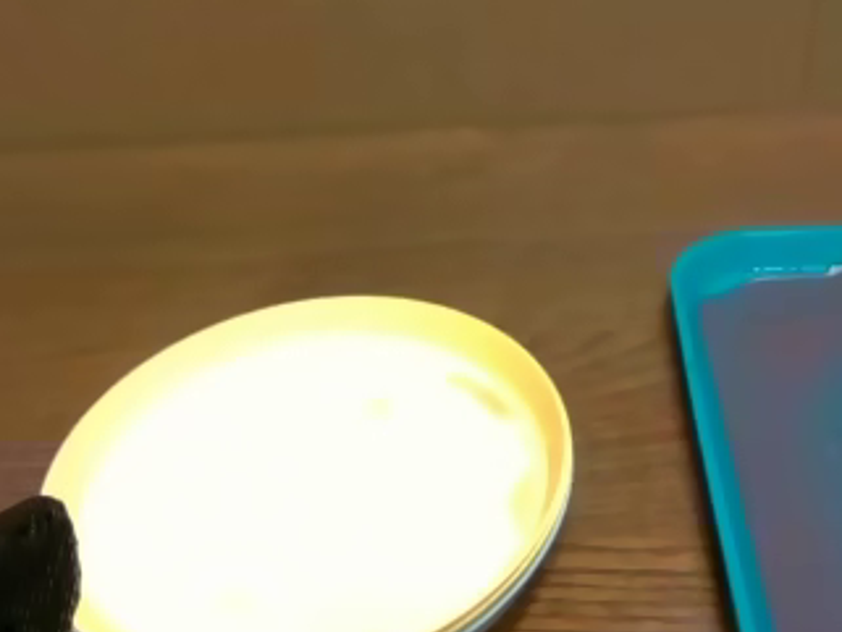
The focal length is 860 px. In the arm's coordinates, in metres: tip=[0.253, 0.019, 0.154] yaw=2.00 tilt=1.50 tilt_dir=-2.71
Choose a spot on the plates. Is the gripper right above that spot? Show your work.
Plates: at (489, 607)
Where the gripper would land: below the image
Offset right in the image ≈ -0.009 m
Offset up in the image ≈ 0.098 m
Image right, in the arm's axes = (cos(yaw), sin(yaw)) = (cos(2.00), sin(2.00)) = (-0.416, 0.909)
Image up, in the arm's axes = (-sin(yaw), cos(yaw)) = (-0.909, -0.416)
Move = offset right · image right + offset up · image up = -0.009 · (-0.416, 0.909) + 0.098 · (-0.909, -0.416) = (-0.085, -0.049) m
New position = tip + move = (0.253, 0.019) + (-0.085, -0.049) = (0.168, -0.030) m
Distance to move = √((-0.085)² + (-0.049)²) = 0.098 m
Lined up (within 0.02 m)? 0.098 ≥ 0.02, so no
